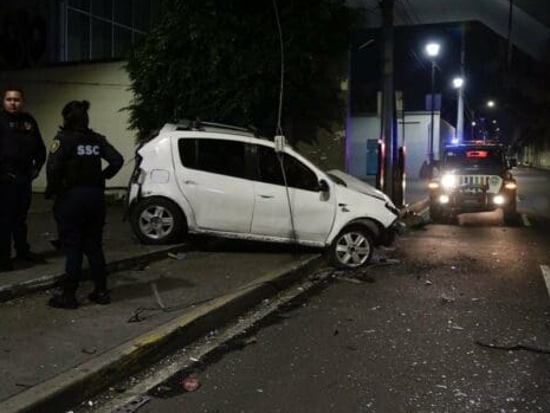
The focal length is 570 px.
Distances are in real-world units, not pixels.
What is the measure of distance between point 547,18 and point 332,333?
75.4 feet

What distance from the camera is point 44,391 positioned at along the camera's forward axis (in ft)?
11.3

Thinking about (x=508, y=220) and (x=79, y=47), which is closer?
(x=508, y=220)

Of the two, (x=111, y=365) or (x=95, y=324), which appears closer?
(x=111, y=365)

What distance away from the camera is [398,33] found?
29475mm

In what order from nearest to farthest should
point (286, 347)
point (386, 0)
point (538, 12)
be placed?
point (286, 347), point (386, 0), point (538, 12)

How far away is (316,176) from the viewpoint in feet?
25.2

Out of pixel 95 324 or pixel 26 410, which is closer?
pixel 26 410

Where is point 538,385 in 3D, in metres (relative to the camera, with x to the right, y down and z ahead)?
(1.83, 1.24, 4.04)

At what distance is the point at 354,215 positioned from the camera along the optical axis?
7.67m

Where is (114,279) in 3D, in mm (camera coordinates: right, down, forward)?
(-1838, 836, 6453)

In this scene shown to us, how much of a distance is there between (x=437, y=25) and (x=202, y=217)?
62.1ft

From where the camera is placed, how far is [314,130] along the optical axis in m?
15.4

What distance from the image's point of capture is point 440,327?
5319 mm

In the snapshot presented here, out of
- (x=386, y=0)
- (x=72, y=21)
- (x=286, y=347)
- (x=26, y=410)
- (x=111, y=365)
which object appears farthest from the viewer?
(x=72, y=21)

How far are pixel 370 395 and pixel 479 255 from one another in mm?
5939

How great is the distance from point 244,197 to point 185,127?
1.48m

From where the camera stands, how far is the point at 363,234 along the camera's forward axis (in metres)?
7.73

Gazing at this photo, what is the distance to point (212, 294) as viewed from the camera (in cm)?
592

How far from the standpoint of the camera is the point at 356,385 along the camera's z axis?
397cm

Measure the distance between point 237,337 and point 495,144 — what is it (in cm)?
1067

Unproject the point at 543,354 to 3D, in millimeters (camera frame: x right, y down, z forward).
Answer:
(2145, 1179, 4648)

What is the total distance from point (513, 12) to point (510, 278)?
60.0ft
